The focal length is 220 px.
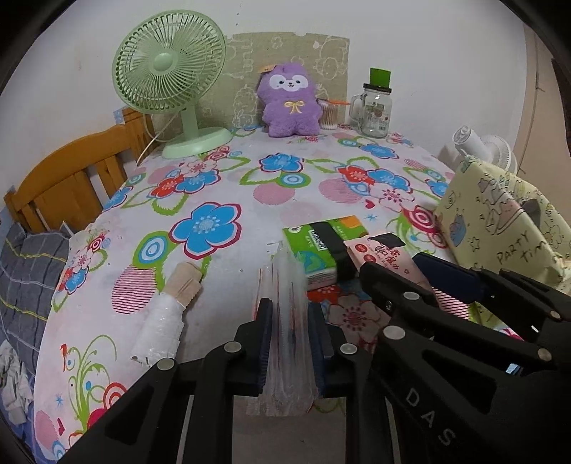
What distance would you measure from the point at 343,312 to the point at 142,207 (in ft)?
0.980

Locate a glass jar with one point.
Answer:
(375, 107)

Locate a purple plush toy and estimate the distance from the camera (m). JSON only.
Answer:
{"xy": [291, 100], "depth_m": 0.406}

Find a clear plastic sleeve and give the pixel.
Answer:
(285, 321)

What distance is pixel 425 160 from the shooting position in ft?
1.288

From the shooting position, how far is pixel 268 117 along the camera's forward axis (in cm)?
43.2

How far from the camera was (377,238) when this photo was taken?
150mm

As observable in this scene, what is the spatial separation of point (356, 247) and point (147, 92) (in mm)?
415

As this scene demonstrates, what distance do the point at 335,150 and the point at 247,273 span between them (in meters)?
0.324

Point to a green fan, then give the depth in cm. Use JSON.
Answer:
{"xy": [171, 85], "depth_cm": 26.2}

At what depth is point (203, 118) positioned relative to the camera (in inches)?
19.71

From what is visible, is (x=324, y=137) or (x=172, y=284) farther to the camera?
(x=324, y=137)

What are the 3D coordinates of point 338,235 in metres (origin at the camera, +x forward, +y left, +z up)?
(0.172, -0.041, 0.011)

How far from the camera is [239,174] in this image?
0.318m

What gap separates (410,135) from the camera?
2.022 feet

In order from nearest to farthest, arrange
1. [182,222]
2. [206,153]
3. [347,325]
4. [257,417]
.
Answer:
[257,417], [347,325], [182,222], [206,153]

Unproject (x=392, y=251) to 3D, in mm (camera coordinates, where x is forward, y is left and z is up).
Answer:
(139, -72, -1)

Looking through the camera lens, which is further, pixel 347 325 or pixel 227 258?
pixel 227 258

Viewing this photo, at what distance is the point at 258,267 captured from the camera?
19.0 centimetres

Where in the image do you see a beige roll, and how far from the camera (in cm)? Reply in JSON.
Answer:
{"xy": [184, 282], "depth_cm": 15.9}

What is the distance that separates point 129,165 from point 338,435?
30.50 inches

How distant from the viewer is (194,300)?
0.544ft
